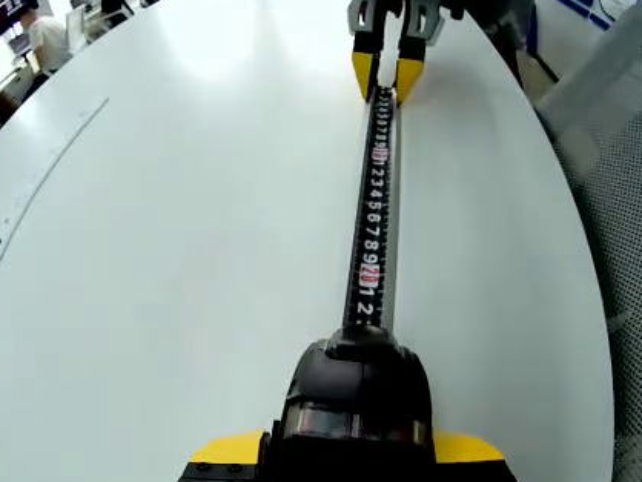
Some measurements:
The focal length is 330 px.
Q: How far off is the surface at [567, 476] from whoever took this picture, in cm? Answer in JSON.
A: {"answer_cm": 10.5}
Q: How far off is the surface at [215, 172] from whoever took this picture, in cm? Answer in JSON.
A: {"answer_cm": 25.4}
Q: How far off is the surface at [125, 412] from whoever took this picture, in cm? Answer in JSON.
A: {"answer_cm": 15.3}
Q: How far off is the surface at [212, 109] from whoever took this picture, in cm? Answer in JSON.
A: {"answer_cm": 31.5}
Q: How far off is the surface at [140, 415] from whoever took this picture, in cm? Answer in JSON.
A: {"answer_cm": 15.2}
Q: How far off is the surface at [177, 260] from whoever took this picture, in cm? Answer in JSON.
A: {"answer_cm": 21.0}
